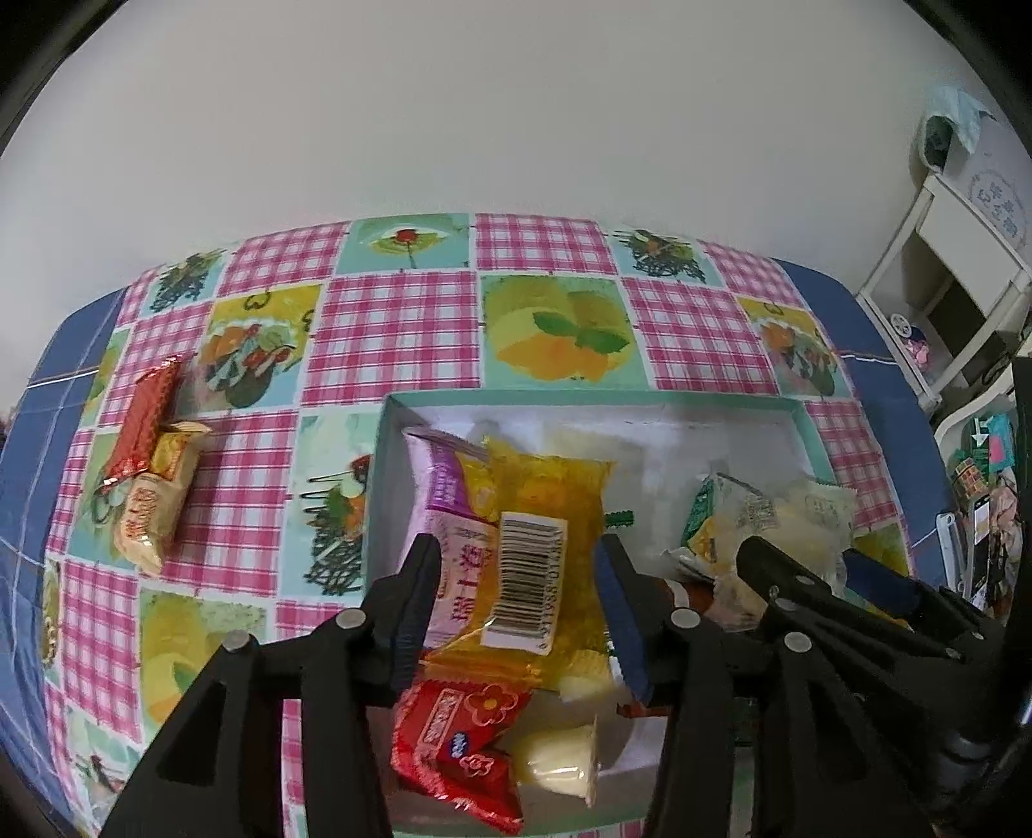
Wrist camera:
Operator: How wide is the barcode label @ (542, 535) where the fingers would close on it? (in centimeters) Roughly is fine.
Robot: 2 centimeters.
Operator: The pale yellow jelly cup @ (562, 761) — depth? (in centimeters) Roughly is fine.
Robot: 12 centimeters.
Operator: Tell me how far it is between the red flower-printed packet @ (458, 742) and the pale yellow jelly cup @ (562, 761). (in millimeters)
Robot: 45 millimeters.
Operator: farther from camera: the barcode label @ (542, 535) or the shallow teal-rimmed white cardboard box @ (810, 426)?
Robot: The shallow teal-rimmed white cardboard box.
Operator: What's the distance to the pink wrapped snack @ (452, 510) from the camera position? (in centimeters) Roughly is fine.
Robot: 17 centimeters.
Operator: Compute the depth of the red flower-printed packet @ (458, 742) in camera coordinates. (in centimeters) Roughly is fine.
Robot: 12 centimeters.
